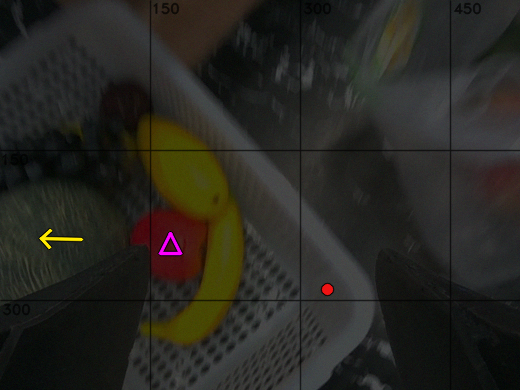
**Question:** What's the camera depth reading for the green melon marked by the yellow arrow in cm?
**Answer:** 28.8

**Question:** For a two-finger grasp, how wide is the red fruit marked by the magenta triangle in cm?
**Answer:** 6.5

